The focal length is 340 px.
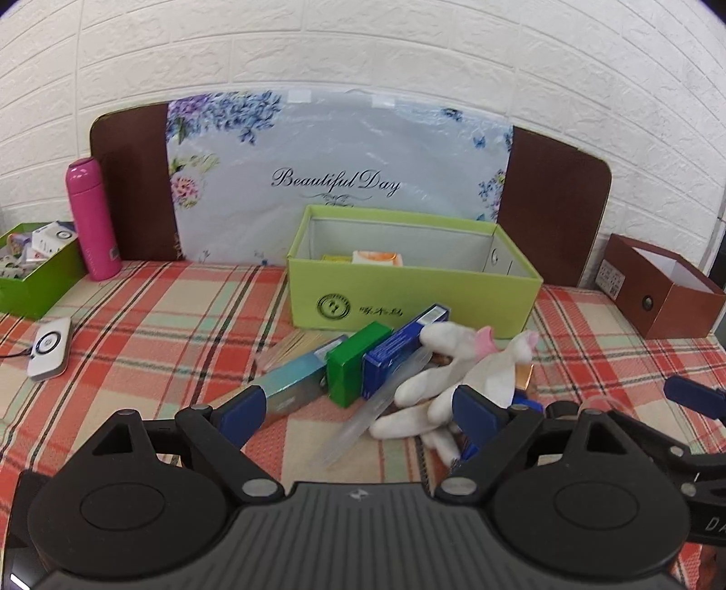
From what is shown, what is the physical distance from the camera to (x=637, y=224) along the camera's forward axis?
48.5 centimetres

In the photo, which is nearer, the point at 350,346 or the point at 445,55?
the point at 350,346

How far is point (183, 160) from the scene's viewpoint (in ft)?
1.294

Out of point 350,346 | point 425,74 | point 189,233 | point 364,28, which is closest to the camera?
point 350,346

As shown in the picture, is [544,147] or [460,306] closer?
[460,306]

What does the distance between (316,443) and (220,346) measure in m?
0.154

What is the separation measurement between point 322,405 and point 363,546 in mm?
257

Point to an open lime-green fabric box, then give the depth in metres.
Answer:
(415, 302), 0.352 metres

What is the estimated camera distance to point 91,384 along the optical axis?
0.265 m

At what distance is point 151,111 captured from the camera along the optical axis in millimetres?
355

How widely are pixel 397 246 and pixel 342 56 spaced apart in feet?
0.924

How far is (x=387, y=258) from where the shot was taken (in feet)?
1.443

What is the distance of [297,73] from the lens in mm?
364

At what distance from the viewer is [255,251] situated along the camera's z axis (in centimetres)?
48.8

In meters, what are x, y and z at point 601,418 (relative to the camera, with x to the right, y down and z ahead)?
(0.072, 0.033, 0.078)

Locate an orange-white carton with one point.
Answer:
[377,257]

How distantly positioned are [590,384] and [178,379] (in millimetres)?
465

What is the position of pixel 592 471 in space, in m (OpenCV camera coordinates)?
(0.052, 0.036, 0.055)

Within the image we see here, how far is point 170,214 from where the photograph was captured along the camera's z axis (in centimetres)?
44.4
